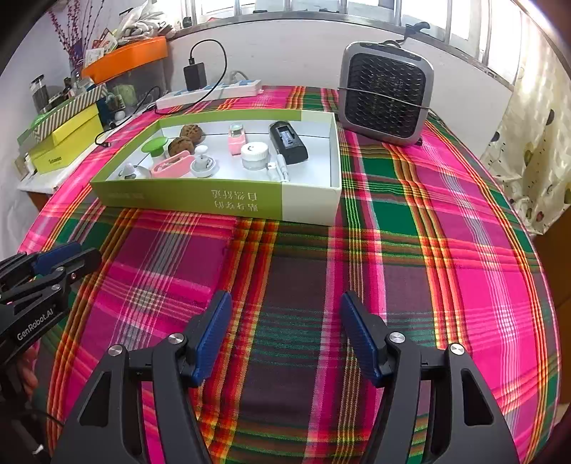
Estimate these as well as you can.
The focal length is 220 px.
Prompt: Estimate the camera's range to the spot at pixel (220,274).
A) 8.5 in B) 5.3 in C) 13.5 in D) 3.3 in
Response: B

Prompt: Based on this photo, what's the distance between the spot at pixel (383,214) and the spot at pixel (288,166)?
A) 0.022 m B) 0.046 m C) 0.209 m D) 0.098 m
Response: D

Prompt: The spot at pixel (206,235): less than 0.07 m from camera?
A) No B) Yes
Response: A

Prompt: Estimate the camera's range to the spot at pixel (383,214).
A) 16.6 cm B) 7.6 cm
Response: A

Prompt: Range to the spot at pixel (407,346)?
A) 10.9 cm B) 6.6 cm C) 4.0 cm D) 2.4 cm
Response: B

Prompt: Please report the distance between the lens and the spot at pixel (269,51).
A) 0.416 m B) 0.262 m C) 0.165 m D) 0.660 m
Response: A

